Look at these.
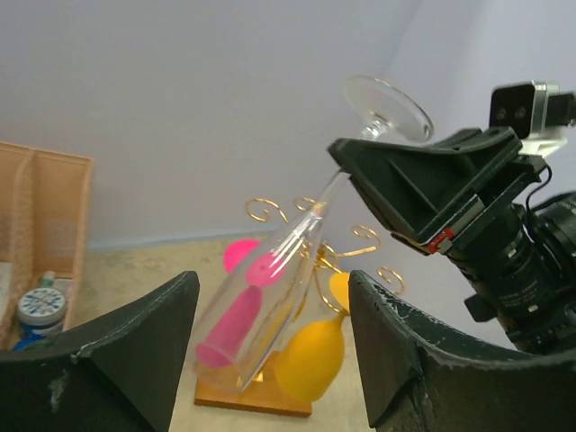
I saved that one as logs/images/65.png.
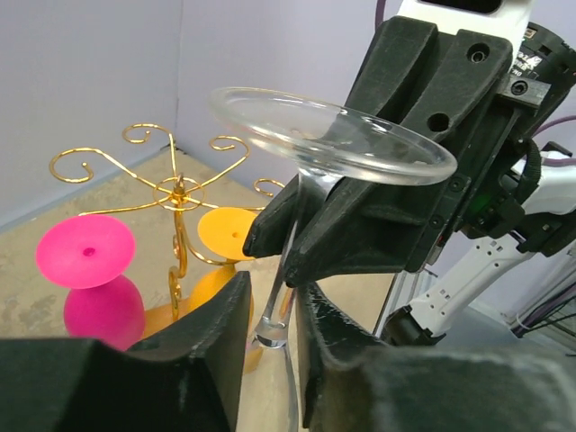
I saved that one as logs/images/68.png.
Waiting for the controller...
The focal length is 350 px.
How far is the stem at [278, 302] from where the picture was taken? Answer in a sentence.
Its depth is about 124 millimetres.
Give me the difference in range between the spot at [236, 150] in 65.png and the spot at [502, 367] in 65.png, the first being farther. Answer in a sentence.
The spot at [236, 150] in 65.png sits 814 millimetres further back.
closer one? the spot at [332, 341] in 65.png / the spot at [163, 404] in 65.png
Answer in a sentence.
The spot at [163, 404] in 65.png sits closer.
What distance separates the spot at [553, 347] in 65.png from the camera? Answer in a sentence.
I'd say 268 millimetres.
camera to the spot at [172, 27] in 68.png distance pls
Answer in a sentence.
It's about 832 millimetres away.
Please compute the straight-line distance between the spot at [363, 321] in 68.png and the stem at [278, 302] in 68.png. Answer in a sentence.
It comes to 650 millimetres.
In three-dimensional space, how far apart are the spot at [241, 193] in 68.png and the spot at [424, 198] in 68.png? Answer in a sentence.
It's about 815 millimetres.
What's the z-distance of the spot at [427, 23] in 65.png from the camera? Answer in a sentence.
The depth is 861 millimetres.
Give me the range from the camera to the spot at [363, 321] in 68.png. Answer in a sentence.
It's 729 millimetres away.
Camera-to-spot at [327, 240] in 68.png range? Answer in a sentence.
That's 106 millimetres.
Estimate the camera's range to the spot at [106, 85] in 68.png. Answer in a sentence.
It's 750 millimetres away.
